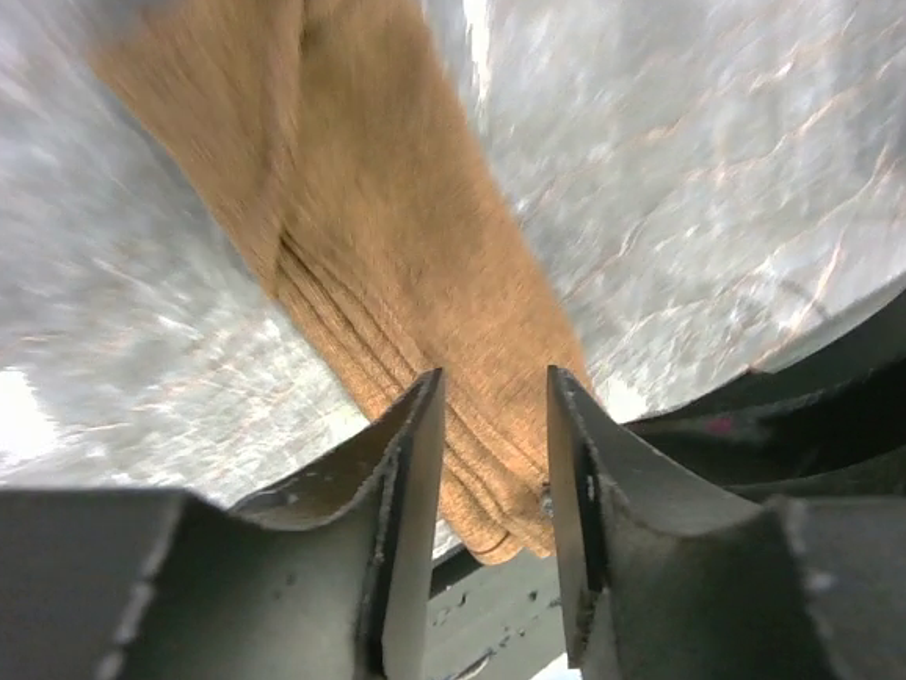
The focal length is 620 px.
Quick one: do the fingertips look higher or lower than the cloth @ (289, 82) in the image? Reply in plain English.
The fingertips are lower in the image.

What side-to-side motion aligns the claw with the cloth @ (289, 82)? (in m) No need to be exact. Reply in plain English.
Compared with the fingertips, the cloth sits off to the side by 0.06 metres left.

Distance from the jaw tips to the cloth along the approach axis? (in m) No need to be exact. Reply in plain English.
Counting only the direction the gripper points, the cloth is ahead of the jaw tips by 0.07 metres.

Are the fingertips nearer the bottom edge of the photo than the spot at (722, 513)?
No.

